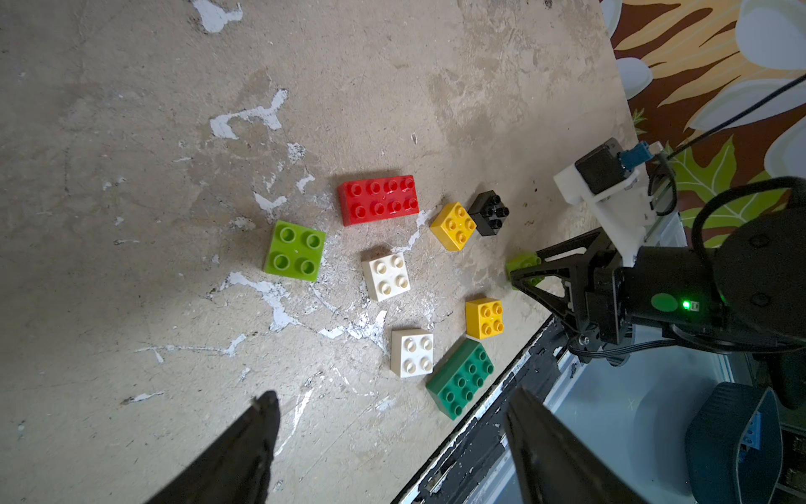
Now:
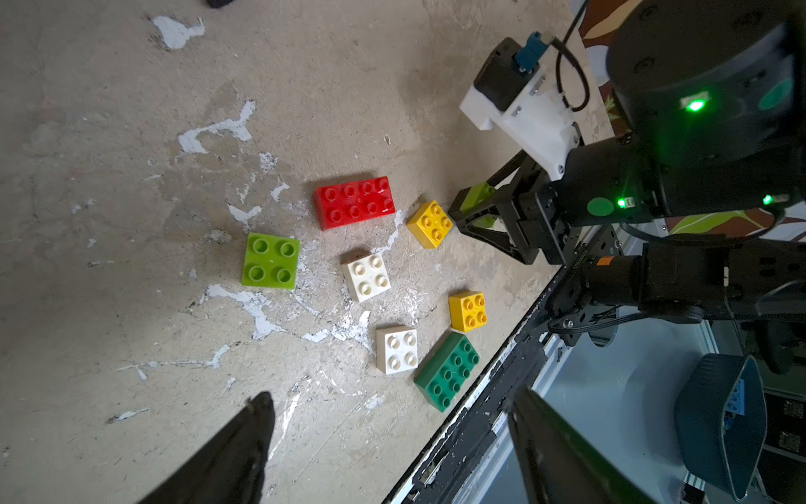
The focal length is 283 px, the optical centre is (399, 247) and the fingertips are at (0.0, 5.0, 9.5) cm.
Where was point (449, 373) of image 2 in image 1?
[462, 381]
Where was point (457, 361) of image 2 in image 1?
[472, 369]
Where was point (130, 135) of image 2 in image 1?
[163, 115]
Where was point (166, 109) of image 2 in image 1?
[200, 92]
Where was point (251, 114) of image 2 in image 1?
[282, 102]
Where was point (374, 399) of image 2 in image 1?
[385, 401]
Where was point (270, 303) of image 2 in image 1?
[288, 295]
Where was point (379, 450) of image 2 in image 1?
[387, 454]
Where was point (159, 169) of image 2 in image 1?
[189, 151]
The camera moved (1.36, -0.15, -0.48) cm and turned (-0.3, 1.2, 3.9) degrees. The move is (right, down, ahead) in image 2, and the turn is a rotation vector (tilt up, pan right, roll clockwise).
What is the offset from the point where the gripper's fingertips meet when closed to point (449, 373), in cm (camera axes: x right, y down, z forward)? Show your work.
Match in image 1: (462, 381)
Lens distortion: small
Without the rotation = (462, 381) rotated by (0.3, -1.2, -3.9) degrees = (465, 374)
Disparity in x = 465 - 449 = 16 px
Pixels from centre = 465 - 399 = 66 px
Depth = (focal length * move right - pixels from centre * move ahead) / disparity = (283 * 1.36 - 66 * (-0.48)) / 16 = (384.88 - (-31.68)) / 16 = 416.56 / 16 = 26.0 cm
Right of the camera ≈ 4.6 cm
Down from the camera ≈ 10.9 cm
Offset = (right, down, depth) - fingertips = (4.6, 10.9, 26.0) - (0.0, 5.0, 9.5) = (4.6, 5.9, 16.5) cm
Between the fingers? no
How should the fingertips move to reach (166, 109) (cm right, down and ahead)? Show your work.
Match in image 1: (200, 92)
Lens distortion: small
Without the rotation = (200, 92) rotated by (0.3, -1.2, -3.9) degrees = (180, 102)
Disparity in x = 180 - 166 = 14 px
Pixels from centre = 180 - 399 = -219 px
Depth = (focal length * move right - pixels from centre * move ahead) / disparity = (283 * 1.36 - (-219) * (-0.48)) / 14 = (384.88 - 105.12) / 14 = 279.76 / 14 = 20.0 cm
Right of the camera ≈ -16.5 cm
Down from the camera ≈ -9.1 cm
Offset = (right, down, depth) - fingertips = (-16.5, -9.1, 20.0) - (0.0, 5.0, 9.5) = (-16.5, -14.1, 10.5) cm
Between the fingers? no
